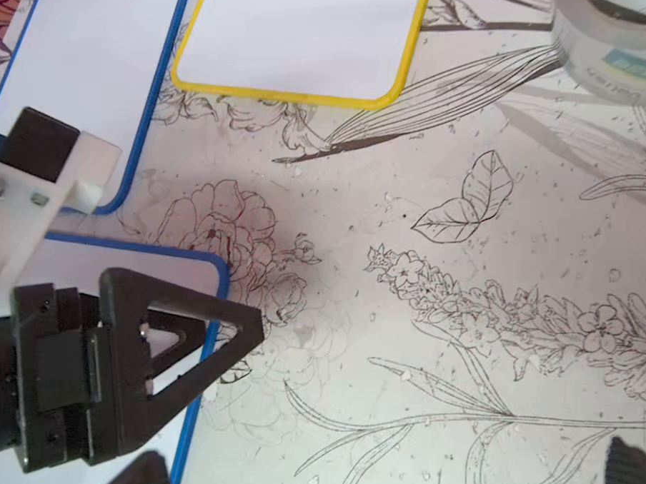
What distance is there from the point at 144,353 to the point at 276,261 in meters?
0.131

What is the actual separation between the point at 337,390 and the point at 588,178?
182 mm

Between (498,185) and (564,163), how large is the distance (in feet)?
0.126

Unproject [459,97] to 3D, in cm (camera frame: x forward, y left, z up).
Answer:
(29.8, -9.0, 8.8)

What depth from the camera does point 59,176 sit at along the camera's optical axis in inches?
9.61

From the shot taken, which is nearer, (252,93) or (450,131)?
(450,131)

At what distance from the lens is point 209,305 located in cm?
23.5

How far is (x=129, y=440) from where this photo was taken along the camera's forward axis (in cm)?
19.8

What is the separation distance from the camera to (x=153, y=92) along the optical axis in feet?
1.392

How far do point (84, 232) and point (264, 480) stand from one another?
243mm

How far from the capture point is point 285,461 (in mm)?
291

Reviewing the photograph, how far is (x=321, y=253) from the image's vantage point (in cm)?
31.5

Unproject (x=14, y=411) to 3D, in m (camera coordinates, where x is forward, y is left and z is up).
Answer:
(0.215, 0.120, -0.062)

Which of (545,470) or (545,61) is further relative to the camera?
(545,61)

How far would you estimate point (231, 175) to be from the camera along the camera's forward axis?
0.367 meters

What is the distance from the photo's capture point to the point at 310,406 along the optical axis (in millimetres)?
292

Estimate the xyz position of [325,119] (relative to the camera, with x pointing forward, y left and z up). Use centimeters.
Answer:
(34.1, -0.4, 8.2)

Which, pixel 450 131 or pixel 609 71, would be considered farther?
pixel 450 131

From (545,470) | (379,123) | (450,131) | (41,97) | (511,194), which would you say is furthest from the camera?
(41,97)

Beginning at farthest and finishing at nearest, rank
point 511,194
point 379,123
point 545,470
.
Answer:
point 379,123 > point 511,194 > point 545,470

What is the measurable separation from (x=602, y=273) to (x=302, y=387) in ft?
0.590

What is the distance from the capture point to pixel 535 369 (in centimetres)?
24.0

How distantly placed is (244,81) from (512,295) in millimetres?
257
